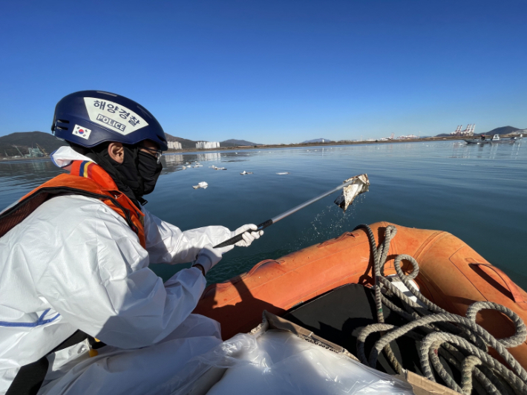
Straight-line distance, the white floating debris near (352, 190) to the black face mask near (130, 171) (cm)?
I get 103.7 centimeters.

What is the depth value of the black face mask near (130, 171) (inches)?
I'd estimate 22.9 inches.

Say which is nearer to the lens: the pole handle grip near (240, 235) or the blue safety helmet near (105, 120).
The nearer one is the blue safety helmet.

